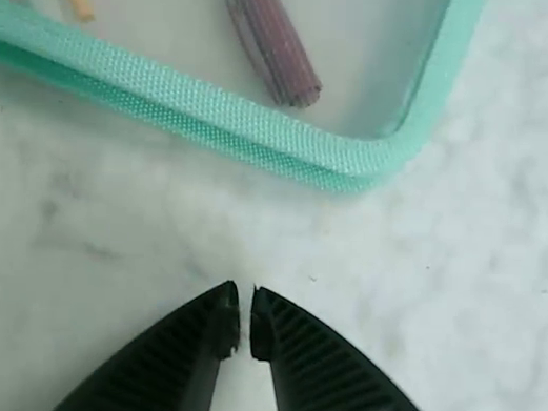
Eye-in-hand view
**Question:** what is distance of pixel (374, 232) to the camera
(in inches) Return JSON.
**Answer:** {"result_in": 5.7}

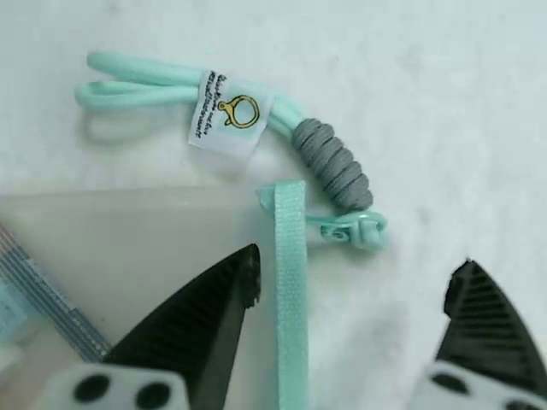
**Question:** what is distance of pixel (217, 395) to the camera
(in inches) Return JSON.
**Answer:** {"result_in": 3.7}

